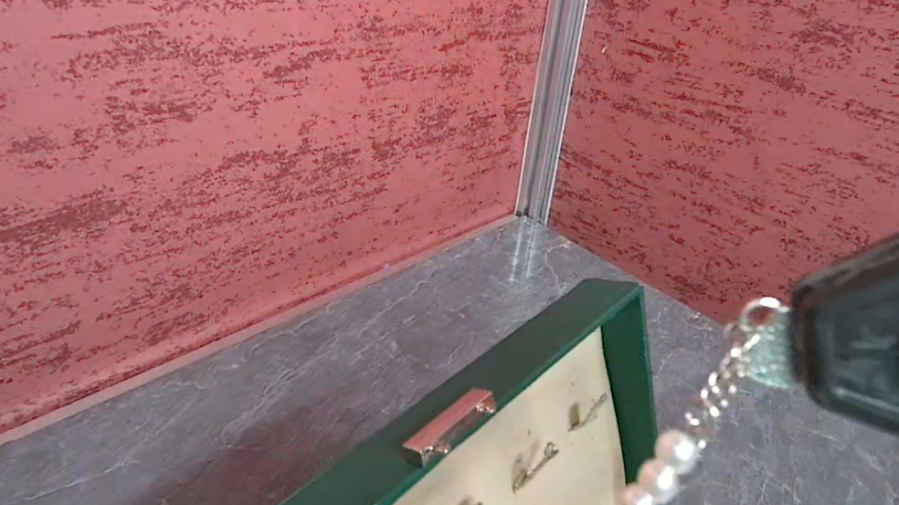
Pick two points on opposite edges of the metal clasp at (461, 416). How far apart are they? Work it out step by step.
Actual span ≈ 3.2 cm
Opposite edges: (408, 460), (491, 392)
Span in the image = √((491 − 408)² + (460 − 392)²) = 107 px
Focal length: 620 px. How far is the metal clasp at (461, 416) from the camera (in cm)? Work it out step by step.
Depth = focal length × actual span ÷ span in the image = 620 × 3.2 ÷ 107 = 18.5 cm
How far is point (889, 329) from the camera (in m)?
0.08
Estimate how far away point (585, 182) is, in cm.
78.5
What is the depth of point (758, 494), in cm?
45.6
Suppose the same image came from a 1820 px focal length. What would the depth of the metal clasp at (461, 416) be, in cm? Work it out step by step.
Depth = focal length × actual span ÷ span in the image = 1820 × 3.2 ÷ 107 = 54.4 cm
